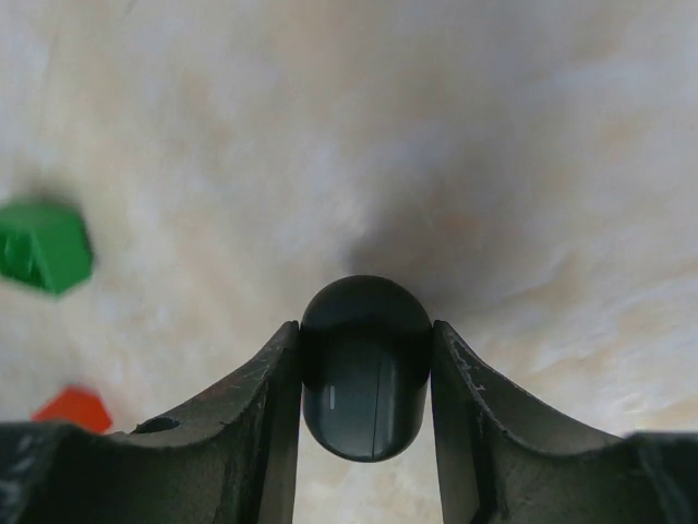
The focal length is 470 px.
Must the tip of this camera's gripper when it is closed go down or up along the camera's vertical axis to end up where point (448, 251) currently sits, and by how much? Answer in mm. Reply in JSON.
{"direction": "up", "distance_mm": 25}

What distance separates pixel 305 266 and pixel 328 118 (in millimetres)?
54

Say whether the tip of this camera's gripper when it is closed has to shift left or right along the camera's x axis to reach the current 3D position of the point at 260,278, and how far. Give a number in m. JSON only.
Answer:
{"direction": "left", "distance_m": 0.040}

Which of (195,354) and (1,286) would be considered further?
(1,286)

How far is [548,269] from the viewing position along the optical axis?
5.19 inches

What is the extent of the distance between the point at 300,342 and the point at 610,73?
10.2cm

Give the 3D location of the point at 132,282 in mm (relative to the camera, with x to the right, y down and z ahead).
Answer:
(-94, 9, 213)

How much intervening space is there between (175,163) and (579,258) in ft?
0.45

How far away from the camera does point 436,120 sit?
12.5 centimetres

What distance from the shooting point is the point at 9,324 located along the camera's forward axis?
0.28 metres

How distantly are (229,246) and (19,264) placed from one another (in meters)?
0.10

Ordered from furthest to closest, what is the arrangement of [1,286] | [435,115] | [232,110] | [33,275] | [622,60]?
[1,286], [33,275], [232,110], [435,115], [622,60]

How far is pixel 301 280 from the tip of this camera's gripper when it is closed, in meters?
0.04

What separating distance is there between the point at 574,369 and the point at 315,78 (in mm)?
118

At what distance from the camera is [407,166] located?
0.442ft

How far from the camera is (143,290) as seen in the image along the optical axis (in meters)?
0.21

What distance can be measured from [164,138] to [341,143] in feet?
0.22

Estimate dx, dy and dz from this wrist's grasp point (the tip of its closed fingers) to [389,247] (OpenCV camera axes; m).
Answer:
(0.006, -0.026, 0.001)

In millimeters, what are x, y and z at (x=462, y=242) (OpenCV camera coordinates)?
(34, -6, 139)

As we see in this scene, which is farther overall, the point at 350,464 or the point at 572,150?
the point at 350,464

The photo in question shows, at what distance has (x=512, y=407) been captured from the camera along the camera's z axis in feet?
0.26

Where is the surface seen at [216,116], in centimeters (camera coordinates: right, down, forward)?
(-4.2, -4.6, 15.3)

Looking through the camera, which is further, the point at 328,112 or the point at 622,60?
the point at 328,112

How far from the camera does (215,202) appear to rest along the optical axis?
0.561 feet

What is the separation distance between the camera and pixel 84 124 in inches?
7.03

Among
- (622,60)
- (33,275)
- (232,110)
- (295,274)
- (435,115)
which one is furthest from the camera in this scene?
(33,275)

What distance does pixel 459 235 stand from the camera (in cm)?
13.8
